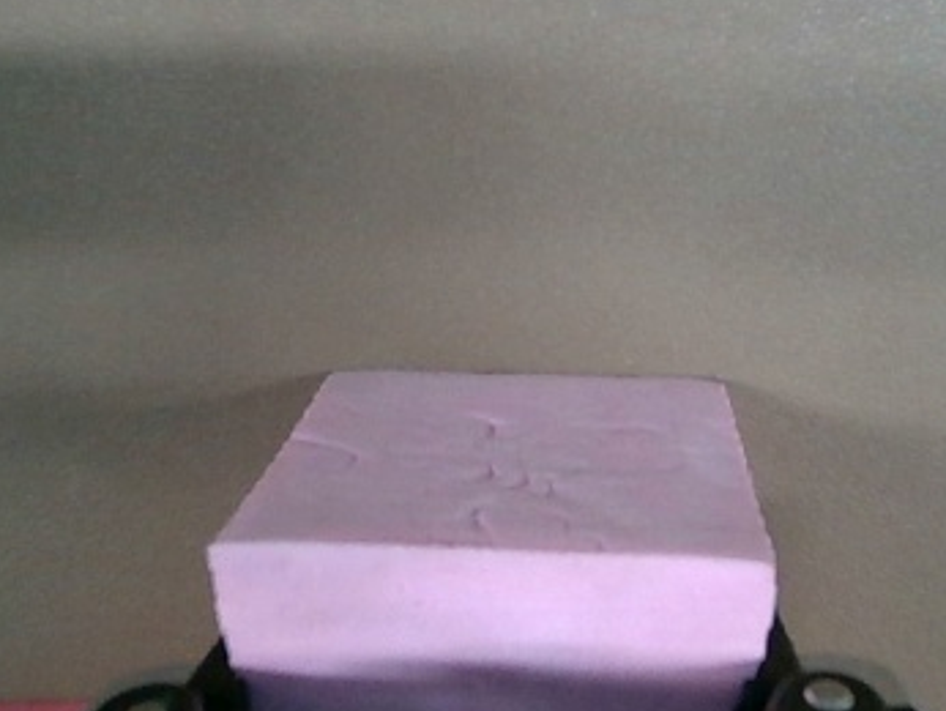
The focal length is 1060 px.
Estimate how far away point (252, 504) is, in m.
0.122
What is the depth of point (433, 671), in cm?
11.6
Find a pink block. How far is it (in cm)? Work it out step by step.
Position in the image: (498, 583)
Endpoints: (220, 613), (772, 613)
Apparent span = 772 - 220 = 552 px
Actual span ≈ 6.1 cm
Depth = focal length × actual span / apparent span = 1060 × 6.1 / 552 = 11.7 cm
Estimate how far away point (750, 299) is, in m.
0.169
